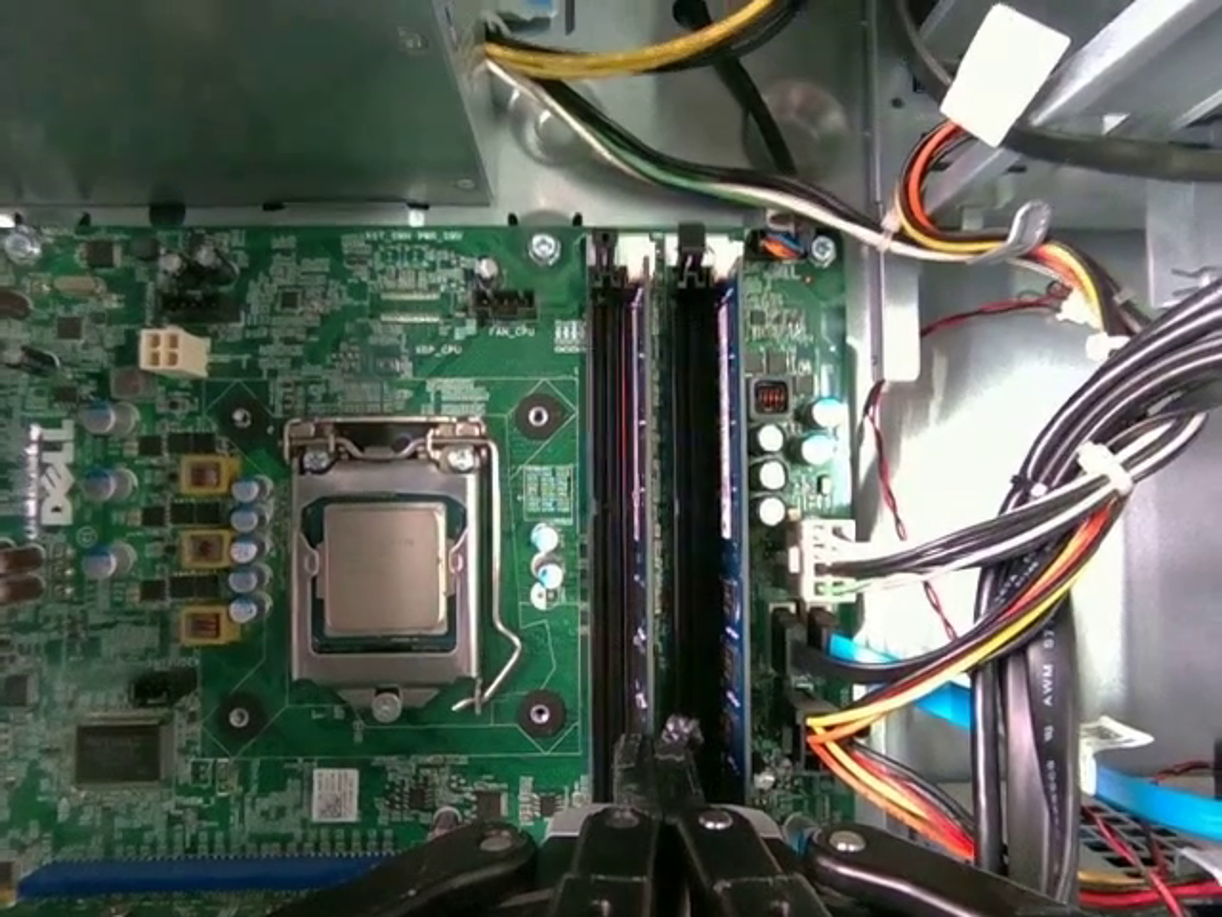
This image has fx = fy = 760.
- width of the processor socket at pixel 382,568 in scene: 3.1 centimetres
- farther one between the power supply at pixel 230,86 and the processor socket at pixel 382,568: the processor socket
- viewer distance to the long dark ram stick at pixel 707,476: 18.6 centimetres
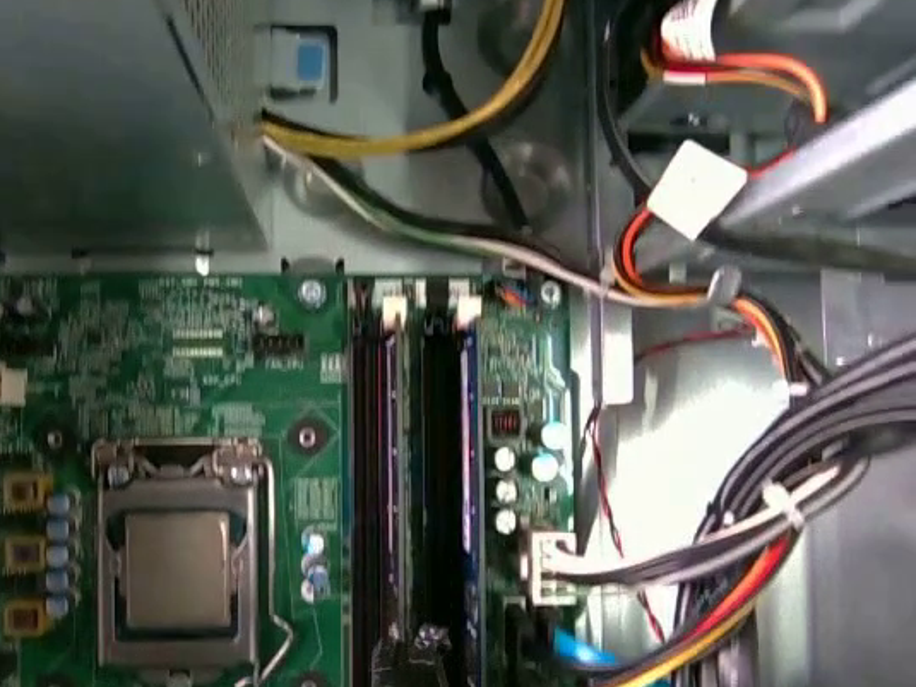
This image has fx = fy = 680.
- width of the silver processor socket at pixel 177,569 in scene: 3.1 centimetres
- farther one between the grey metal power-supply box at pixel 28,105 and the silver processor socket at pixel 177,569: the silver processor socket
